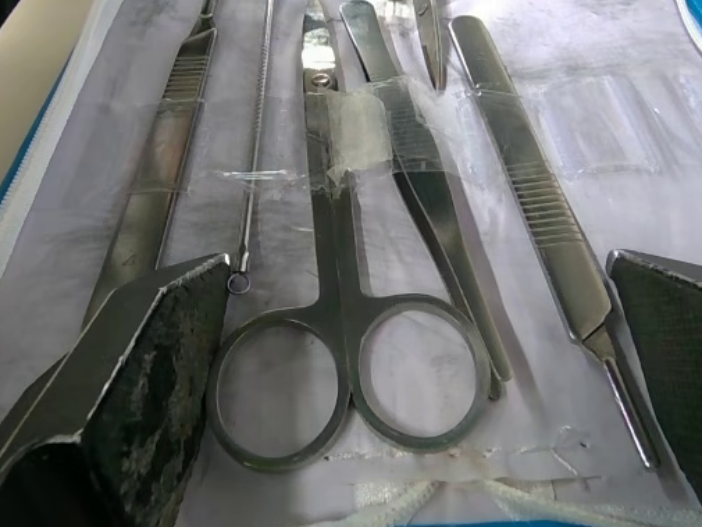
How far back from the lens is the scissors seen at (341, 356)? 3.7 inches
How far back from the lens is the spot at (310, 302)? 4.0 inches
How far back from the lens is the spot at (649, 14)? 5.8 inches
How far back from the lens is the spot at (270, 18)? 6.1 inches
